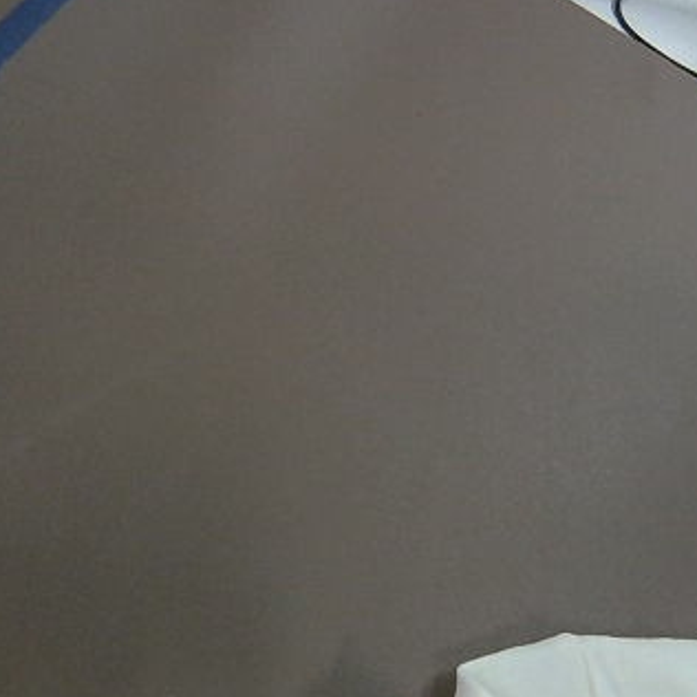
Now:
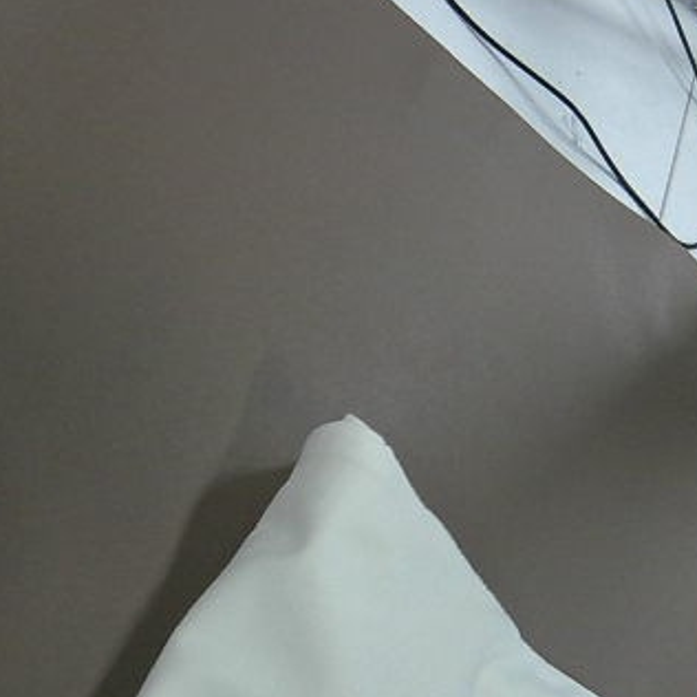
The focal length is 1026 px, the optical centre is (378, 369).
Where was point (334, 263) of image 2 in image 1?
[610, 243]
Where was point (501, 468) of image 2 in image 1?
out of view
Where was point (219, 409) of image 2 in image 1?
[543, 364]
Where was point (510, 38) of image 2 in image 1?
out of view
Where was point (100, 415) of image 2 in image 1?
[454, 373]
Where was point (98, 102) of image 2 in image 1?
[404, 135]
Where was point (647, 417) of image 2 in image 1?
out of view
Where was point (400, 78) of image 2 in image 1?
[632, 88]
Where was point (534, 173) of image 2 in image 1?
out of view
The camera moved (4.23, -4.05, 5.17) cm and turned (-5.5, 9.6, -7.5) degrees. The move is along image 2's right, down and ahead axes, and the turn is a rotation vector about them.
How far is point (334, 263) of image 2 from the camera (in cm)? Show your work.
In image 1: (610, 243)
Lens distortion: small
With the camera's turn undone = (610, 243) rotated by (5.5, -9.6, 7.5) degrees = (457, 166)
Disparity in x = 457 - 334 = 123 px
Pixels from centre = 457 - 378 = 79 px
Depth = (focal length × move right - pixels from centre × move ahead) / disparity = (1026 × 4.23 - 79 × 5.17) / 123 = (4339.98 - 408.43) / 123 = 3931.55 / 123 = 32.0 cm
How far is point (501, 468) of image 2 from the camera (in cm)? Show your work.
In image 1: out of view, so can't triangulate
Estimated depth ≈ 33.1 cm
